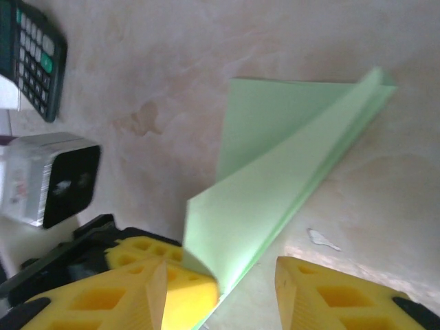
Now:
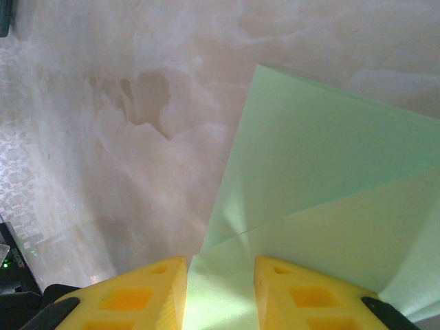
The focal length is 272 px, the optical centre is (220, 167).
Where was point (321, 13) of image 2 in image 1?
[206, 50]
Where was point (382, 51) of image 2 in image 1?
[228, 57]
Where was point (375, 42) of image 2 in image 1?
[224, 54]
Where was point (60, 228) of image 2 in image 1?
hidden
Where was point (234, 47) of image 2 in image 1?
[180, 75]
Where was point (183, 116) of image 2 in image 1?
[165, 118]
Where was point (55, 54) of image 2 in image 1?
[88, 118]
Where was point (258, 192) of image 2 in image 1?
[203, 135]
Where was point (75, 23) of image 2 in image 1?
[100, 95]
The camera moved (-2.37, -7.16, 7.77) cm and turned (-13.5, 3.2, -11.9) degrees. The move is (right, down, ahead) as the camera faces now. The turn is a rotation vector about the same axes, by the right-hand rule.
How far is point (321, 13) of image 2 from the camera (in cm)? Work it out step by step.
Match in image 1: (206, 50)
Lens distortion: small
With the camera's turn undone = (206, 50) rotated by (13.5, -3.2, 11.9) degrees = (223, -38)
Disparity in x = 223 - 321 = -98 px
Pixels from centre = 223 - 220 = 3 px
Depth = (focal length * move right - pixels from centre * move ahead) / disparity = (272 * (-2.37) - 3 * 7.77) / (-98) = (-644.64 - 23.31) / (-98) = -667.95 / (-98) = 6.8 cm
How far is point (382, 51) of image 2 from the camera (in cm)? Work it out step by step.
Match in image 1: (228, 57)
Lens distortion: small
With the camera's turn undone = (228, 57) rotated by (13.5, -3.2, 11.9) degrees = (246, -23)
Disparity in x = 246 - 382 = -136 px
Pixels from centre = 246 - 220 = 26 px
Depth = (focal length * move right - pixels from centre * move ahead) / disparity = (272 * (-2.37) - 26 * 7.77) / (-136) = (-644.64 - 202.02) / (-136) = -846.66 / (-136) = 6.2 cm
